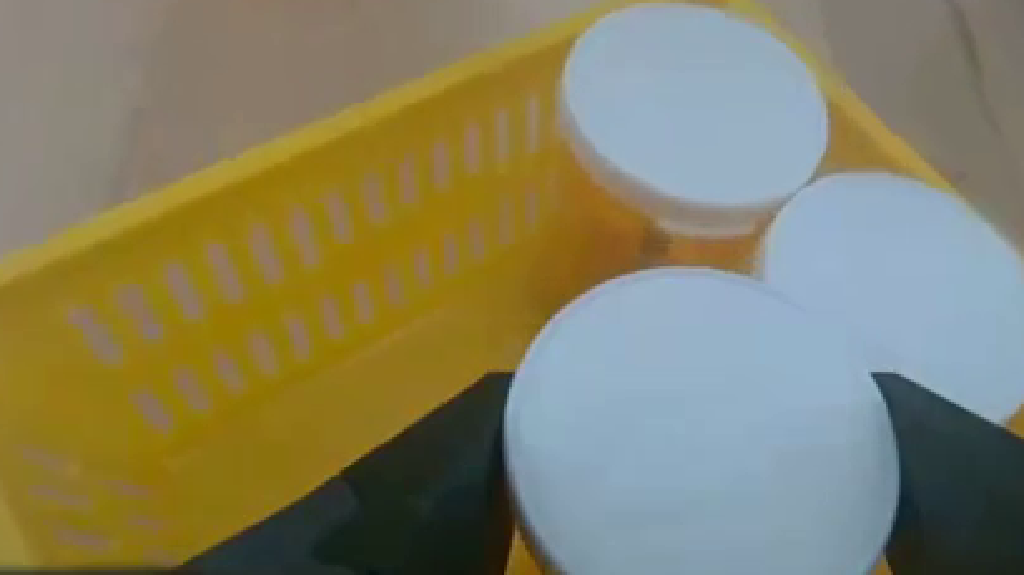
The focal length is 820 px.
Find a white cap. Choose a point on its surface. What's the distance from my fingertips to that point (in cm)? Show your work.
Where the fingertips would meet: at (680, 430), depth ~ 10.9 cm
White cap: at (701, 465), depth ~ 9.5 cm
Forward = object depth - fingertip depth = 9.5 - 10.9 = -1.4 cm
Right of the fingertips ~ 0.1 cm
Down from the fingertips ~ 0.2 cm
Straight-line distance = sqrt(forward**2 + right**2 + down**2) = sqrt((-1.4)**2 + 0.1**2 + 0.2**2) = 1.4 cm
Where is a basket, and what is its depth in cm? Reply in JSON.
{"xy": [156, 370], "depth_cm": 13.6}
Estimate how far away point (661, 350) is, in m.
0.103
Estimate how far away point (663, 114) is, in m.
0.133
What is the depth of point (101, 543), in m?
0.118
